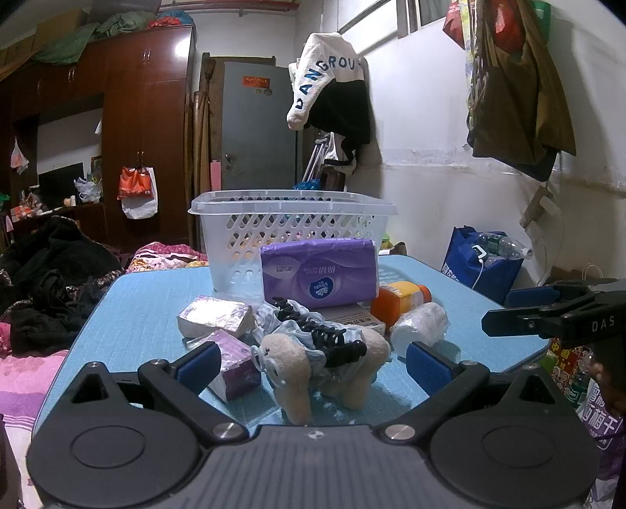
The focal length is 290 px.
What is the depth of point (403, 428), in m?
0.06
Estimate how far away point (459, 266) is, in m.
0.80
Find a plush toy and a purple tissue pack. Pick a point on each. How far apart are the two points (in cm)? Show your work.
Plush toy: at (313, 368), depth ≈ 17.2 cm
Purple tissue pack: at (318, 272), depth ≈ 29.0 cm
Offset across the image ≈ 6.1 cm
Depth offset = 29.0 - 17.2 = 11.8 cm
Distance = √(offset across the image² + depth offset²) = √(6.1² + 11.8²) = 13.3 cm
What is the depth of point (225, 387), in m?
0.20
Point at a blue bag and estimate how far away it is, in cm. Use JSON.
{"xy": [482, 259], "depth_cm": 73.5}
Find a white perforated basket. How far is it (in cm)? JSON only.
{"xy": [292, 227], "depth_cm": 36.5}
